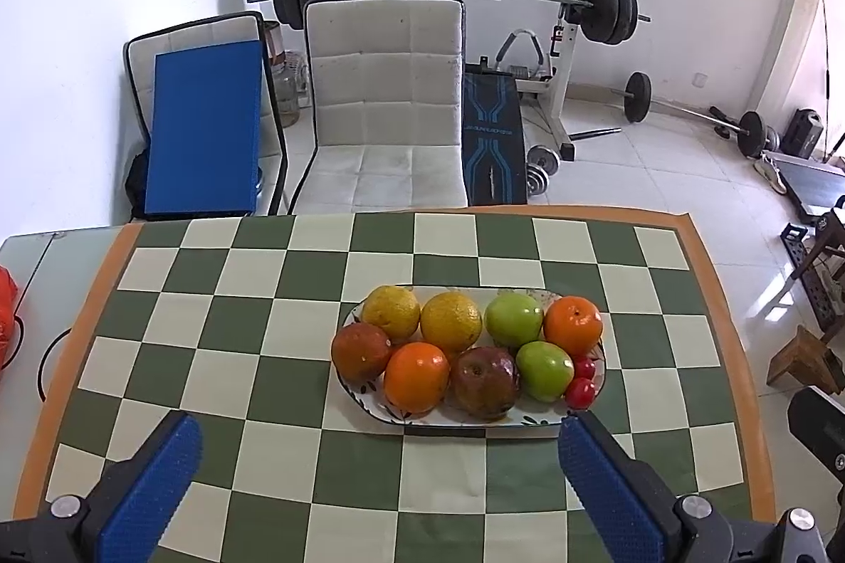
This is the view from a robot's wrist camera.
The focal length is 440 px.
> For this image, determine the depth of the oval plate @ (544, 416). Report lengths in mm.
381 mm
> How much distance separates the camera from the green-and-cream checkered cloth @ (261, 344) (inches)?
18.3 in
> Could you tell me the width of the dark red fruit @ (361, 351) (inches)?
2.0 in
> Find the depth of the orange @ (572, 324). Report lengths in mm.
392 mm
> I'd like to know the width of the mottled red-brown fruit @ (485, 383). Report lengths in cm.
6.0 cm
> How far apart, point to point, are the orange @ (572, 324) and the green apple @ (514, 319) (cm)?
5.9 cm
